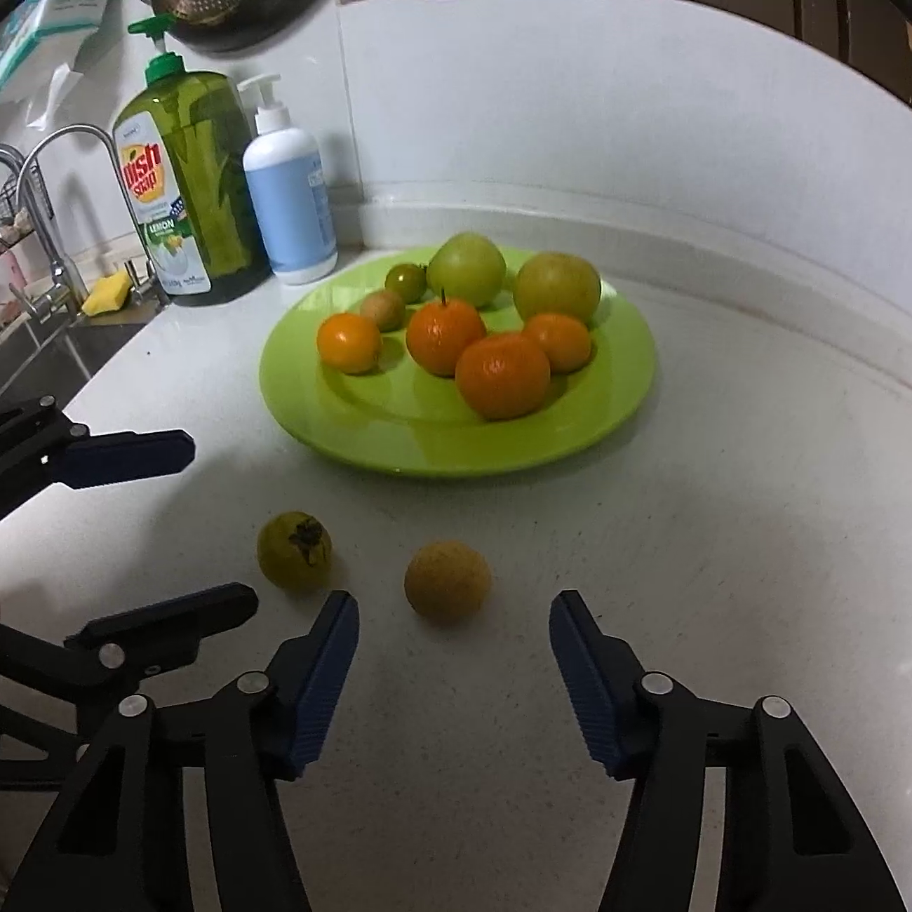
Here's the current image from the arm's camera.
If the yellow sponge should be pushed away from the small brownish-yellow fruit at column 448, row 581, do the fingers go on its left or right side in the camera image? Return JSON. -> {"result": "right"}
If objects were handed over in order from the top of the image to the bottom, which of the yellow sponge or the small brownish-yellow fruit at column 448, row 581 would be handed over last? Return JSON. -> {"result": "the small brownish-yellow fruit"}
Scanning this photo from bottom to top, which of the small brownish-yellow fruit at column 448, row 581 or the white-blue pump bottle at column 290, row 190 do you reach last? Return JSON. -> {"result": "the white-blue pump bottle"}
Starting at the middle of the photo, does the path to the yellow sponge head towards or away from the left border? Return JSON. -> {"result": "towards"}
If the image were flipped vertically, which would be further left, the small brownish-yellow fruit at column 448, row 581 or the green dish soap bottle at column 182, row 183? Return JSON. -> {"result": "the green dish soap bottle"}
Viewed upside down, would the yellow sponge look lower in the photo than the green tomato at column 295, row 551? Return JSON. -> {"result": "yes"}
